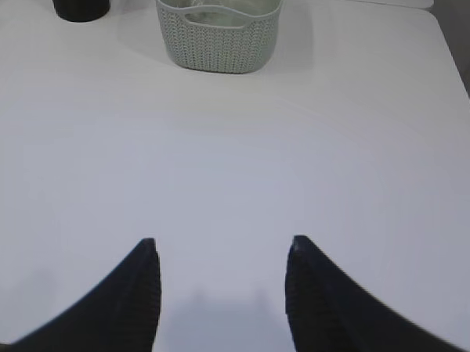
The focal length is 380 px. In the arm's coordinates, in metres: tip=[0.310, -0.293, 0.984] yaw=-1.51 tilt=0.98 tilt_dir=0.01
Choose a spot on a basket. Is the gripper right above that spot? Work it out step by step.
Basket: pixel (218, 41)
Spot straight below the gripper: (195, 344)
Error right in the image ≈ 0.019 m
Error up in the image ≈ 0.324 m
Image right, in the arm's axes = (cos(yaw), sin(yaw)) = (cos(-1.51), sin(-1.51)) = (0.061, -0.998)
Image up, in the arm's axes = (-sin(yaw), cos(yaw)) = (0.998, 0.061)
Move = error right × image right + error up × image up = 0.019 × (0.061, -0.998) + 0.324 × (0.998, 0.061) = (0.325, 0.001) m
Target = tip + move = (0.310, -0.293) + (0.325, 0.001) = (0.635, -0.292) m
Length of the move = √(0.325² + 0.001²) = 0.325 m
Lined up (within 0.02 m)? 0.325 ≥ 0.02, so no
